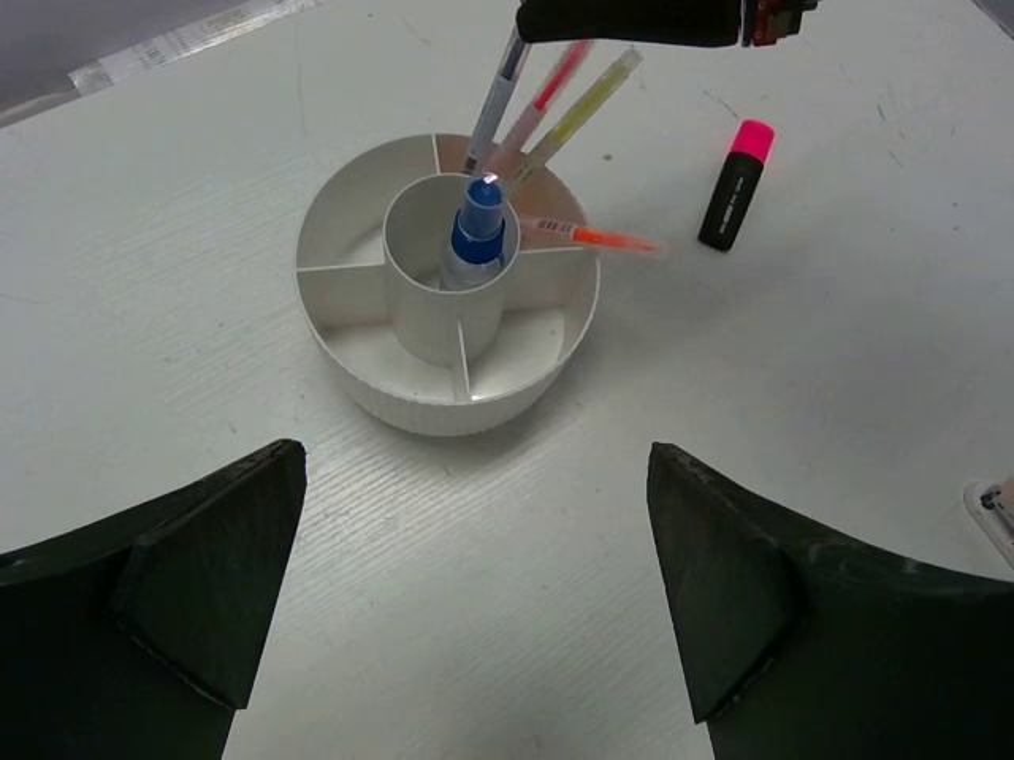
open gripper how much for the blue-capped bottle, in cm?
2.2 centimetres
How far away from the viewer does the pink pen at pixel <575, 54> sit, in cm?
26.3 centimetres
depth of the pink-capped highlighter
Use cm.
44.3 centimetres
Give an estimate of the distance between the pink-capped highlighter at pixel <754, 138> and the blue-capped bottle at pixel <472, 260>. Use cm.
29.0 centimetres
